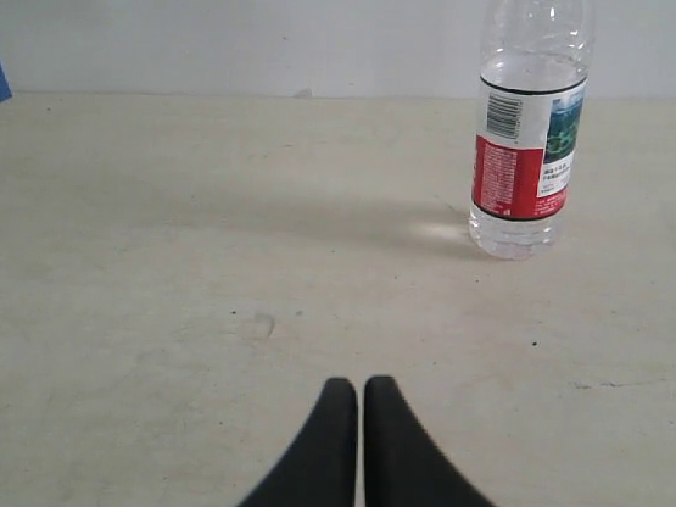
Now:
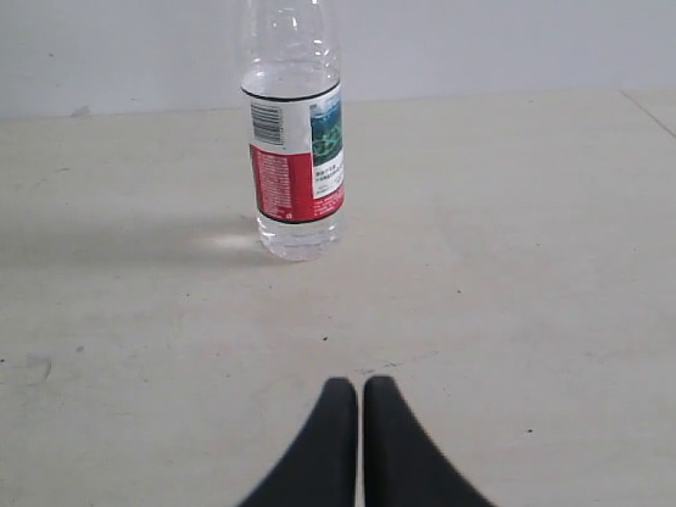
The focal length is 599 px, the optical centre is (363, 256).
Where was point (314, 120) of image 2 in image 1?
[555, 115]
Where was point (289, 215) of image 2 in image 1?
[507, 211]
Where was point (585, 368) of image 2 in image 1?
out of view
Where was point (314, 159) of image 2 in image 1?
[546, 155]
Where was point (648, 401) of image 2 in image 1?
out of view
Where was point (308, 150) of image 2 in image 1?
[542, 146]
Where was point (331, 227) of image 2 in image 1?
[547, 228]
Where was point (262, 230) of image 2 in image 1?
[473, 223]
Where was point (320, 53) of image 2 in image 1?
[575, 45]
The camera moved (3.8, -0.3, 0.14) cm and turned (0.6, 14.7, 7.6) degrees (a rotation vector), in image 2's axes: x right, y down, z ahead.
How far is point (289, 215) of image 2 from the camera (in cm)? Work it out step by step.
Match in image 1: (507, 211)
Lens distortion: small
Without the rotation = (507, 211) rotated by (-0.6, -14.7, -7.6) degrees = (344, 210)
Parallax in x = 344 - 289 = 55 px
Pixels from centre = 344 - 363 = -19 px
Depth = (focal length · move right - pixels from centre · move ahead) / parallax = (599 · 3.8 - (-19) · 0.14) / 55 = (2276.2 - (-2.66)) / 55 = 2278.86 / 55 = 41.4 cm
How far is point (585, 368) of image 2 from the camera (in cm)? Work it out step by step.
Match in image 1: out of view, so can't triangulate
Estimated depth ≈ 35.3 cm
